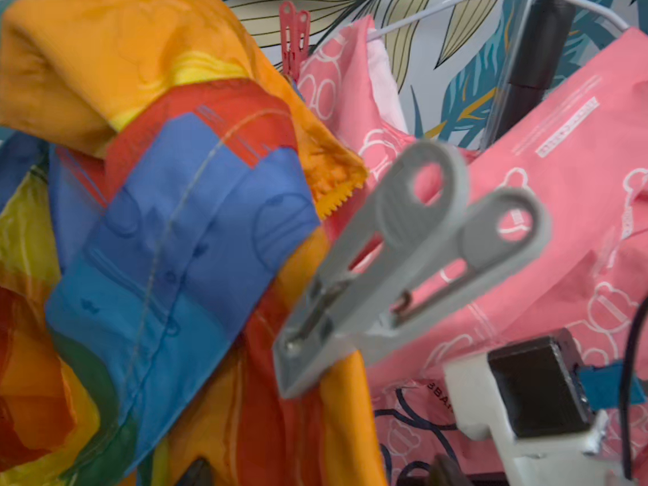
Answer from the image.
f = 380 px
point (534, 174) camera distance (millimeters) ... 211
point (269, 70) depth (from camera) (millimeters) ... 120
point (601, 263) depth value (millimeters) ... 243
measured distance point (269, 70) to point (127, 40) (millimeters) ... 40
which farther point (616, 219) or point (127, 40) ... point (616, 219)
